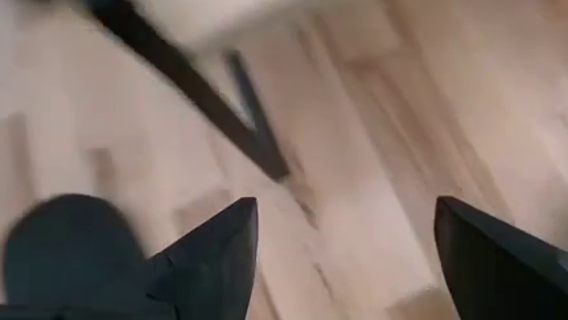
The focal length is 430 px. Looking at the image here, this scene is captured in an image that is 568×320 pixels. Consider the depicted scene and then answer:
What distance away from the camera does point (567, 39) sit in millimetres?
248

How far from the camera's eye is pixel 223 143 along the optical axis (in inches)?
11.20

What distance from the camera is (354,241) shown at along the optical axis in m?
0.249

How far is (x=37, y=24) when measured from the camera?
35.2 centimetres

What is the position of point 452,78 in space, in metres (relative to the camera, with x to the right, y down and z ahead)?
(0.106, -0.051, 0.259)

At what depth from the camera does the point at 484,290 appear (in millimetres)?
81

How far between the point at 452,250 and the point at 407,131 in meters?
0.173

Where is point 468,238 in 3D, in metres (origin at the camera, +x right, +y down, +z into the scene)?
(0.038, 0.016, 0.086)

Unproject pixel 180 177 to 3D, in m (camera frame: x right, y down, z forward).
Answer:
(-0.067, 0.011, 0.286)

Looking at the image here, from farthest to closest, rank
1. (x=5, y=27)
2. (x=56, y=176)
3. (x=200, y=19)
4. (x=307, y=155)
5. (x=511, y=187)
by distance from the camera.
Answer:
(x=5, y=27) → (x=56, y=176) → (x=307, y=155) → (x=511, y=187) → (x=200, y=19)

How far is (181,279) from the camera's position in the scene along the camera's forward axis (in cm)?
6.6

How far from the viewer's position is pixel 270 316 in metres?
0.249

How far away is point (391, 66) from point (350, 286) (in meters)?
0.138

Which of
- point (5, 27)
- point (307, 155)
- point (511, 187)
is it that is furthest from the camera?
point (5, 27)

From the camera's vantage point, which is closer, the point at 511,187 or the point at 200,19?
the point at 200,19

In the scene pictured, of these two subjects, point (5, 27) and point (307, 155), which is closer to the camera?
point (307, 155)

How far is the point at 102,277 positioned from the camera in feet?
0.835

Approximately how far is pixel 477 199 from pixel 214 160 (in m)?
0.163

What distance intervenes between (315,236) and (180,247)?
0.604ft

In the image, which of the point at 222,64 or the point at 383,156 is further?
the point at 222,64

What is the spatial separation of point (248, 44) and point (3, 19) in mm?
220

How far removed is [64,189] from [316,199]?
0.176 meters

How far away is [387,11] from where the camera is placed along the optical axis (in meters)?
0.282
